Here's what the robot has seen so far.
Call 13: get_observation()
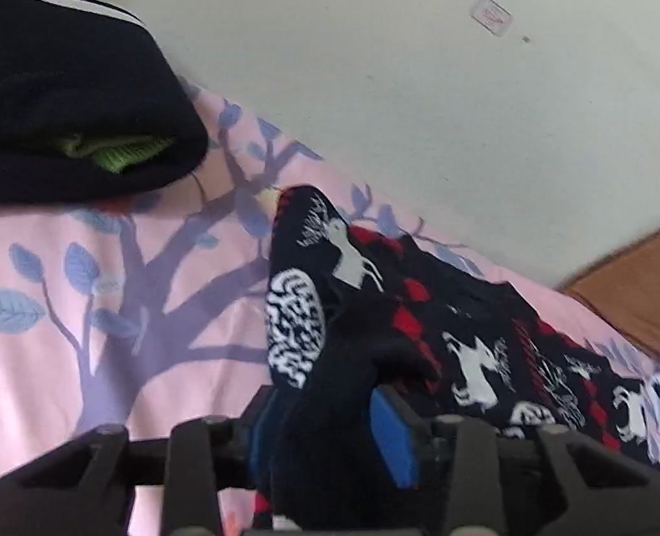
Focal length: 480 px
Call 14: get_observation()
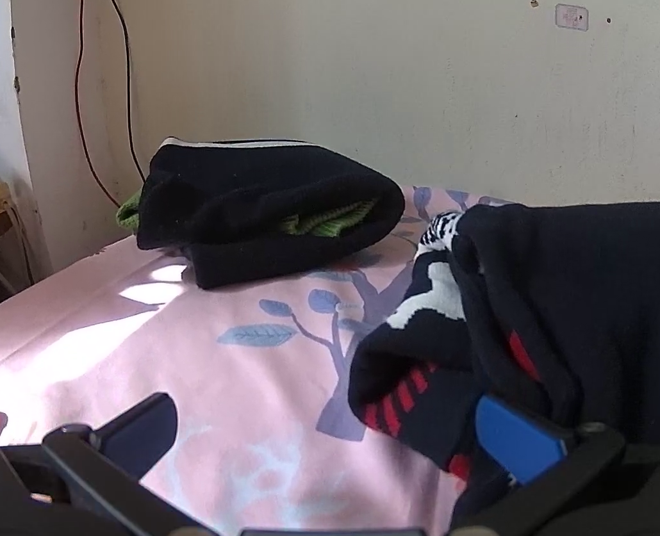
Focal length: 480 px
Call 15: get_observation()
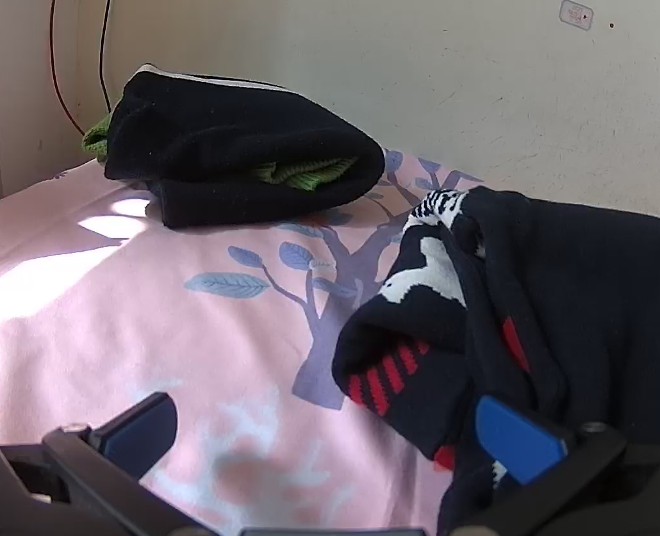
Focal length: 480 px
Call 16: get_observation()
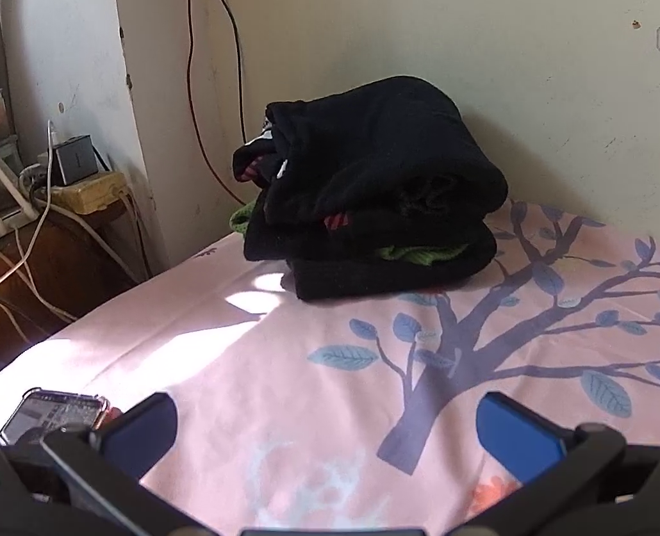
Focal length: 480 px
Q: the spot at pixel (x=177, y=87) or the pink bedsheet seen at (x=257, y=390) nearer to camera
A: the pink bedsheet seen at (x=257, y=390)
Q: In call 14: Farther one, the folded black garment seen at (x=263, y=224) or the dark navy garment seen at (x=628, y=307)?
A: the folded black garment
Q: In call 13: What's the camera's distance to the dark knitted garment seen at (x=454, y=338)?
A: roughly 313mm
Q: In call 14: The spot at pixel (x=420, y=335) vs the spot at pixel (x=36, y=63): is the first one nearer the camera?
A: yes
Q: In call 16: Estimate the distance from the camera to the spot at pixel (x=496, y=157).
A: roughly 497mm
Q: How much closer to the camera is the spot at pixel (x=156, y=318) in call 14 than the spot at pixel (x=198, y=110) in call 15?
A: 73mm
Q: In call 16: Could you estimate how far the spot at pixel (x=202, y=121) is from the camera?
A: roughly 772mm
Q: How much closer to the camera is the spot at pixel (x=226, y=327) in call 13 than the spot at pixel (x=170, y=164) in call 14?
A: 163mm
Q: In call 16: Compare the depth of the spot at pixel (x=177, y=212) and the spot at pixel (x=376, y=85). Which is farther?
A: the spot at pixel (x=177, y=212)
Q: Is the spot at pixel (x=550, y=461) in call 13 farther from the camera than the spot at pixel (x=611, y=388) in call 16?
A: no
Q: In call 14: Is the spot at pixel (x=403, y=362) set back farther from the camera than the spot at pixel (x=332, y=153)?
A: no
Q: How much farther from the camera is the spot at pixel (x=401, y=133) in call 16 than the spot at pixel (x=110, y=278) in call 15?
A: 187mm
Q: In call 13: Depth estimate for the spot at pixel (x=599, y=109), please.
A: roughly 393mm
